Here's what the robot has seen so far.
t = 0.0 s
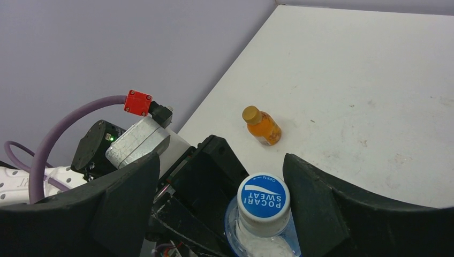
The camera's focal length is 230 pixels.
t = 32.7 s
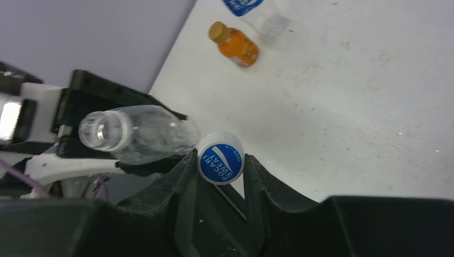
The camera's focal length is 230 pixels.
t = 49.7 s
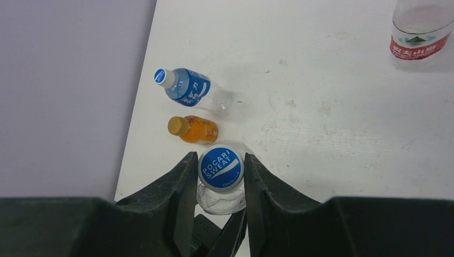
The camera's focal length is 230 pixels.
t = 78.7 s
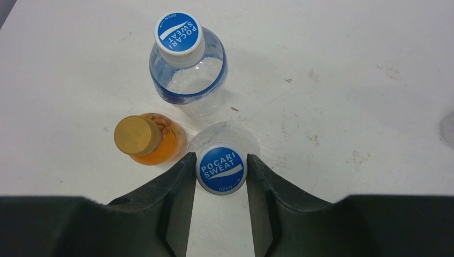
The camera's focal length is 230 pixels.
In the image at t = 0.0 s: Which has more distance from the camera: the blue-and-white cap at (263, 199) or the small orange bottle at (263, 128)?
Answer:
Of the small orange bottle at (263, 128) and the blue-and-white cap at (263, 199), the more distant from the viewpoint is the small orange bottle.
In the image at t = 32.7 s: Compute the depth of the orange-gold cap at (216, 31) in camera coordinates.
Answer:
The range from the camera to the orange-gold cap at (216, 31) is 46.3 centimetres.
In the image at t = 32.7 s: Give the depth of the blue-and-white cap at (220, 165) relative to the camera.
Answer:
The distance from the camera to the blue-and-white cap at (220, 165) comes out to 14.0 centimetres.
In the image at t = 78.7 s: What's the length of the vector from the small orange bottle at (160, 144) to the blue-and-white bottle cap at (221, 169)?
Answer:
The straight-line distance between the small orange bottle at (160, 144) and the blue-and-white bottle cap at (221, 169) is 13.4 centimetres.
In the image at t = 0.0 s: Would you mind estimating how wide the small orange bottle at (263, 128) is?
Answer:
The span of the small orange bottle at (263, 128) from edge to edge is 6.2 centimetres.
